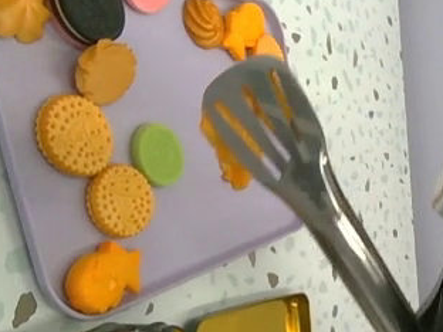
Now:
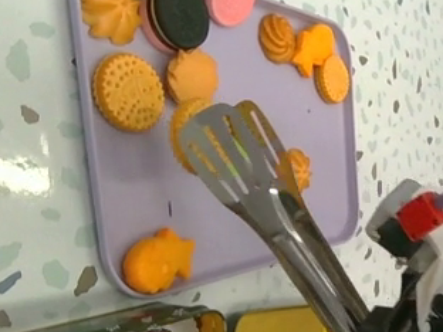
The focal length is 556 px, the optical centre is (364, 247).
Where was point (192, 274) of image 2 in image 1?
[142, 286]
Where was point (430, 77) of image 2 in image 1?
[366, 49]
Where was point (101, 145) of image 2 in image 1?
[22, 158]
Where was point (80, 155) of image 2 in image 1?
out of view
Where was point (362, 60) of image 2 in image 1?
[295, 37]
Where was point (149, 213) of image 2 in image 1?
[83, 229]
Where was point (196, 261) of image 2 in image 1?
[145, 272]
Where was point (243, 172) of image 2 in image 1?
moved
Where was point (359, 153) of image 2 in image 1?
hidden
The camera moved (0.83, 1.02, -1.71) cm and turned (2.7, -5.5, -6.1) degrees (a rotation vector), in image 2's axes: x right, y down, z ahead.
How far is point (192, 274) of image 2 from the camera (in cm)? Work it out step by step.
In image 1: (142, 286)
Lens distortion: small
With the camera's turn undone = (142, 286) rotated by (-2.7, 5.5, 6.1) degrees = (197, 290)
Shift in y = 290 - 274 = 16 px
Pixels from centre = 290 - 247 = 43 px
Depth = (focal length * move down - pixels from centre * move ahead) / shift = (556 * 1.02 - 43 * (-1.71)) / 16 = (567.12 - (-73.53)) / 16 = 640.65 / 16 = 40.0 cm
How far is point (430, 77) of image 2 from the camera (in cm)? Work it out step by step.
In image 1: (366, 49)
Lens distortion: small
With the camera's turn undone = (366, 49) rotated by (-2.7, 5.5, 6.1) degrees = (439, 81)
Shift in x = 439 - 430 = 9 px, too small to triangulate
Depth ~ 78.6 cm
